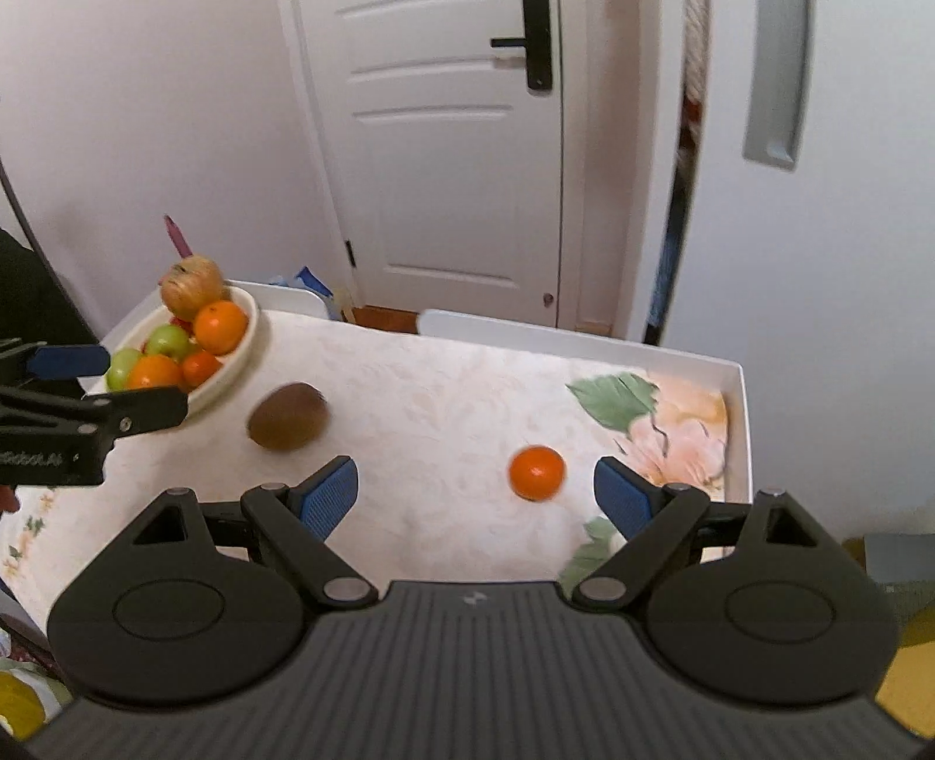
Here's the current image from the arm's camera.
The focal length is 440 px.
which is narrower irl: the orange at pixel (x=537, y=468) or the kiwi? the orange
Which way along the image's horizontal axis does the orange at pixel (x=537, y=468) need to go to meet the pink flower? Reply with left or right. right
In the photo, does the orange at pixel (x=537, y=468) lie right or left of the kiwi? right
